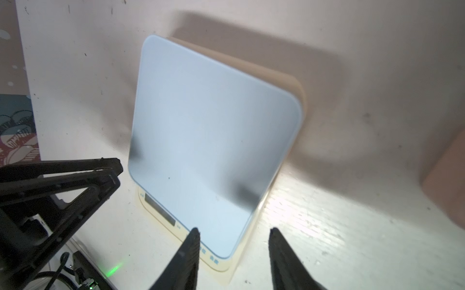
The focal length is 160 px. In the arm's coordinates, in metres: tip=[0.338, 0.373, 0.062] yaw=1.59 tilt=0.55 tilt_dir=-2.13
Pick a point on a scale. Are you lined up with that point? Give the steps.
Scale: at (220, 110)
Going straight down, the gripper lands at: (245, 220)
Offset right in the image ~ -0.018 m
Offset up in the image ~ 0.068 m
Image right, in the arm's axes = (cos(yaw), sin(yaw)) = (cos(1.59), sin(1.59)) = (-0.019, 1.000)
Image up, in the arm's axes = (-sin(yaw), cos(yaw)) = (-1.000, -0.019)
Move = offset right * image right + offset up * image up = -0.018 * (-0.019, 1.000) + 0.068 * (-1.000, -0.019) = (-0.068, -0.019) m
Goal = tip + move = (0.338, 0.373) + (-0.068, -0.019) = (0.270, 0.354) m
Length of the move = sqrt((-0.068)**2 + (-0.019)**2) = 0.071 m
Lined up (within 0.02 m)? 0.071 >= 0.02, so no
